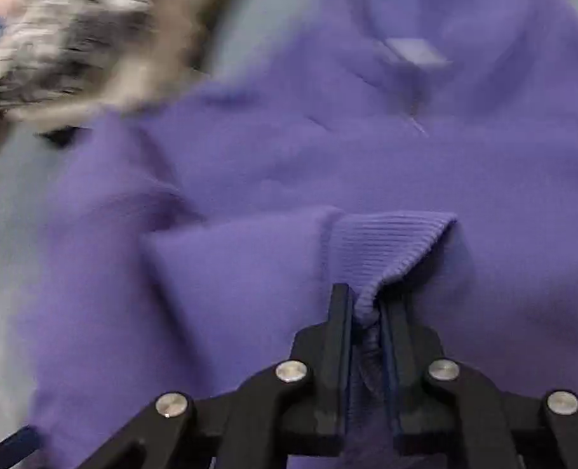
Input: Is the camera more than 3 in away from the spot at (x=484, y=165)? Reply YES or NO.
Output: YES
Input: Is it the spot at (x=564, y=270) or the spot at (x=302, y=41) that's farther from the camera?
Output: spot at (x=302, y=41)
Input: Distance of the spot at (x=187, y=119) from the lens? [inches] Digits only.
Output: 11.1
Input: How far does the spot at (x=356, y=182) lie from the point of view of this shot? [inches] Digits only.
Output: 7.2
Input: the spot at (x=175, y=46) further from lens than the spot at (x=142, y=151)
Reply YES or NO.
Output: YES
